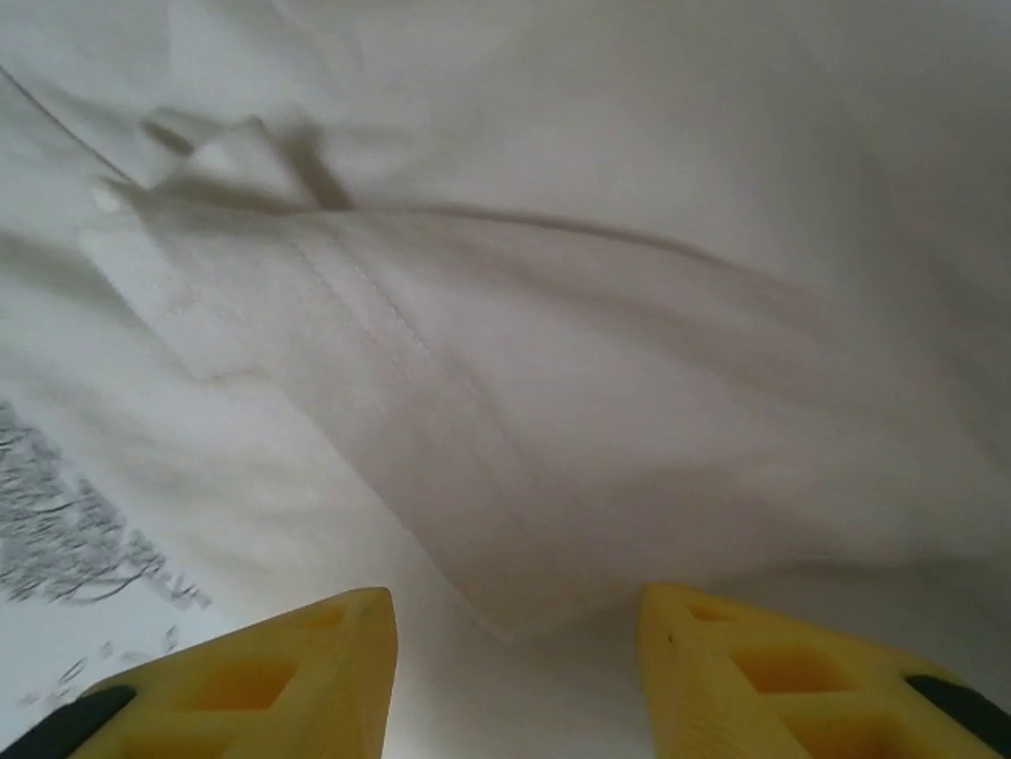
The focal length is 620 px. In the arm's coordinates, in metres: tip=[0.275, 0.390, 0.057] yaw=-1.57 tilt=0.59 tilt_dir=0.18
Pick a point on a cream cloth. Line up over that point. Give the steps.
Cream cloth: pixel (522, 585)
Going straight down, the gripper lands at: (535, 577)
Error right in the image: about -0.003 m
Error up in the image: about -0.002 m
Image right, in the arm's axes = (cos(yaw), sin(yaw)) = (cos(-1.57), sin(-1.57)) = (0.001, -1.000)
Image up, in the arm's axes = (-sin(yaw), cos(yaw)) = (1.000, 0.001)
Move = error right * image right + error up * image up = -0.003 * (0.001, -1.000) + (-0.002) * (1.000, 0.001) = (-0.002, 0.003) m
Target = tip + move = (0.275, 0.390) + (-0.002, 0.003) = (0.273, 0.393) m
Length of the move = sqrt((-0.002)^2 + 0.003^2) = 0.004 m
Already lined up (within 0.02 m)? 0.004 < 0.02, so yes
